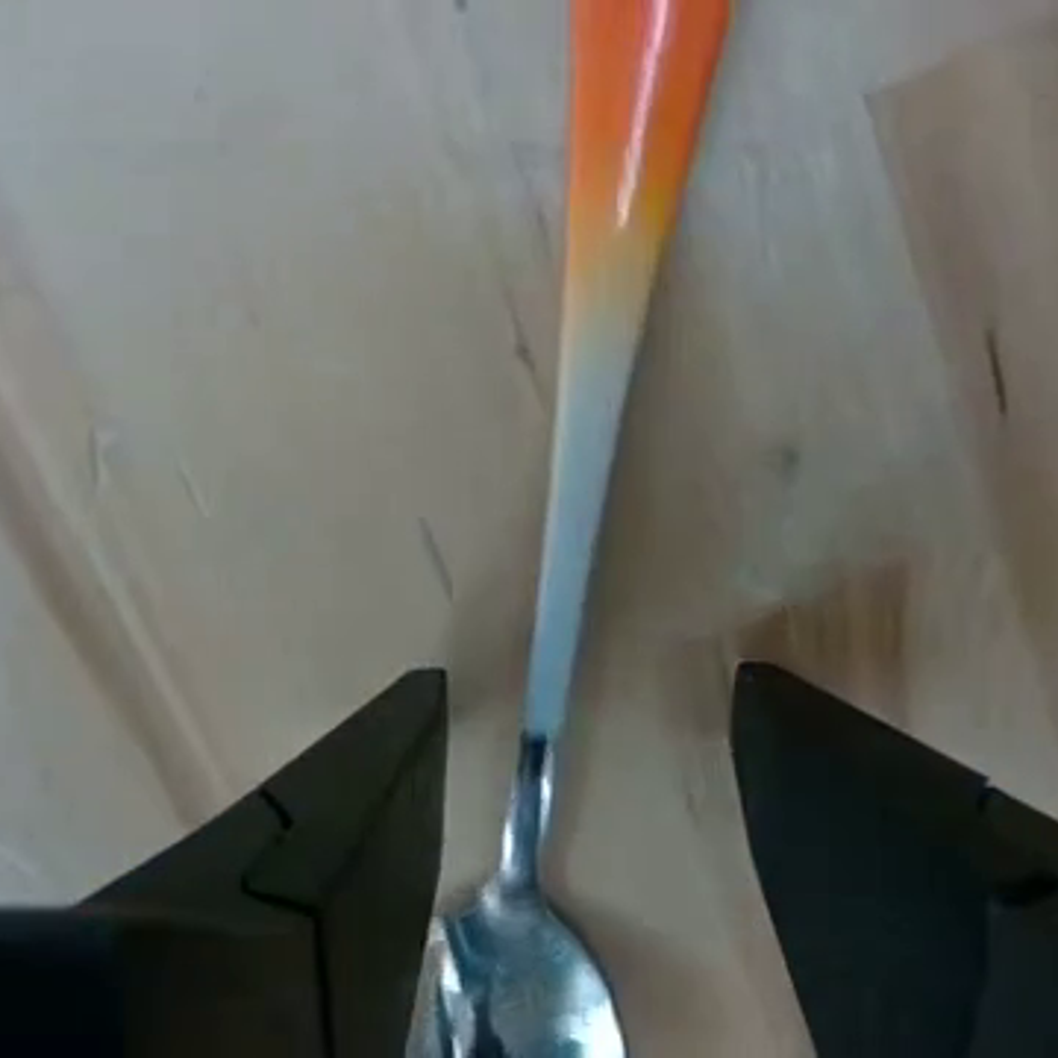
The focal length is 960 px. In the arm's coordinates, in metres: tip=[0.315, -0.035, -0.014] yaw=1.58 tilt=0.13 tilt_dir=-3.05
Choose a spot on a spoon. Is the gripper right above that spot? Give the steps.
Spoon: at (521, 1003)
Where the gripper would land: (595, 699)
Offset right in the picture ≈ -0.008 m
Offset up in the picture ≈ -0.039 m
Picture right, in the arm's axes = (cos(yaw), sin(yaw)) = (cos(1.58), sin(1.58)) = (-0.009, 1.000)
Picture up, in the arm's axes = (-sin(yaw), cos(yaw)) = (-1.000, -0.009)
Move = offset right × picture right + offset up × picture up = -0.008 × (-0.009, 1.000) + (-0.039) × (-1.000, -0.009) = (0.039, -0.008) m
Goal = tip + move = (0.315, -0.035) + (0.039, -0.008) = (0.354, -0.043) m
Distance to move = √(0.039² + (-0.008)²) = 0.040 m
Lined up (within 0.02 m)? 0.040 ≥ 0.02, so no
